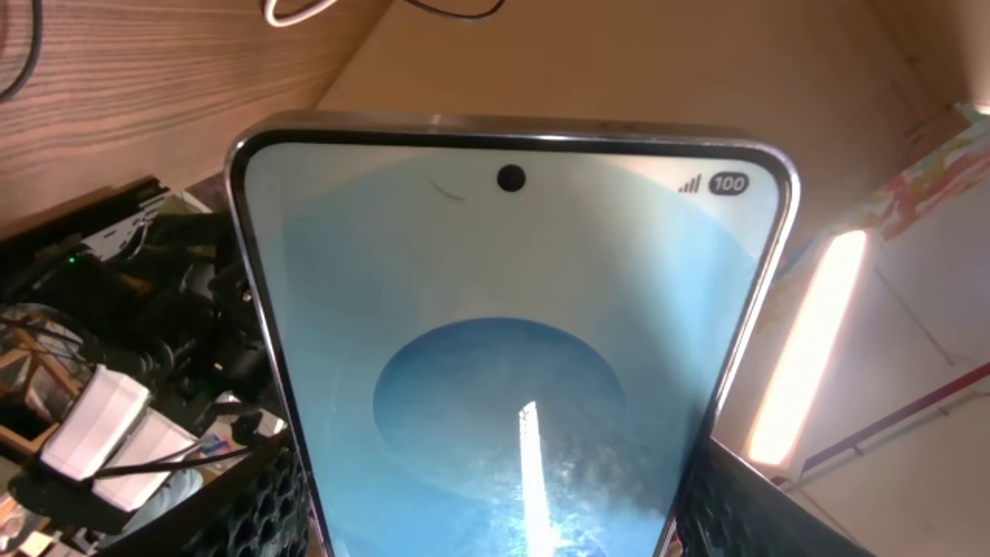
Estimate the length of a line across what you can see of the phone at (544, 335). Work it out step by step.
Real size ≈ 7.2 cm
Opposite edges: (265, 335), (747, 335)
Size in pixels = 747 − 265 = 482 px
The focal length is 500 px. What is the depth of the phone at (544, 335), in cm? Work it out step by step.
Depth = focal length × real size ÷ size in pixels = 500 × 7.2 ÷ 482 = 7.5 cm
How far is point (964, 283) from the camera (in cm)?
197.9
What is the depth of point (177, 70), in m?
0.420
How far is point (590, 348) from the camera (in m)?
0.075
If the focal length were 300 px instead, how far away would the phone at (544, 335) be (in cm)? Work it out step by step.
Depth = focal length × real size ÷ size in pixels = 300 × 7.2 ÷ 482 = 4.5 cm
